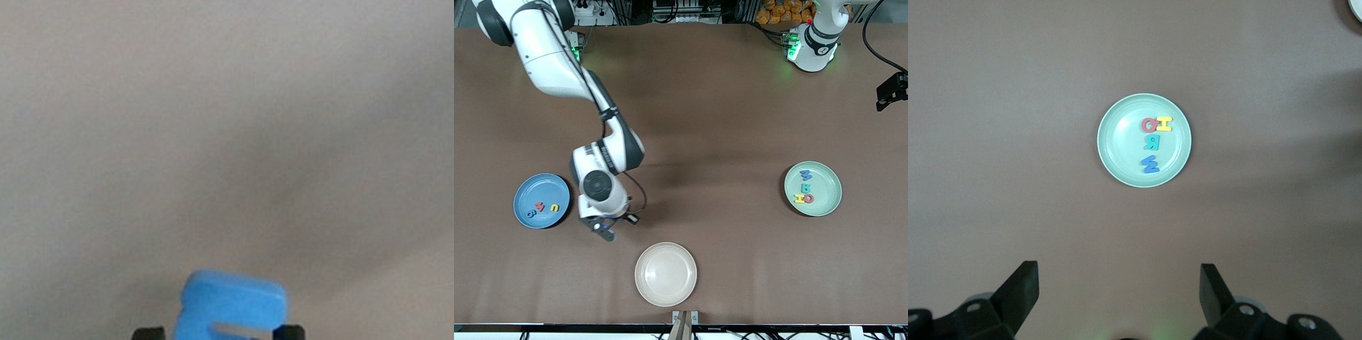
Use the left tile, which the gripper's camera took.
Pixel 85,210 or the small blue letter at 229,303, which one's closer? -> The small blue letter at 229,303.
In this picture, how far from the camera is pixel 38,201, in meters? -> 0.201 m.
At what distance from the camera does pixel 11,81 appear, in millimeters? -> 195 mm.
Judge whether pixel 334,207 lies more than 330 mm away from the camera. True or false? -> False.
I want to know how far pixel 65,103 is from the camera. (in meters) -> 0.196 m.
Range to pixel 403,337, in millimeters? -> 209 mm.
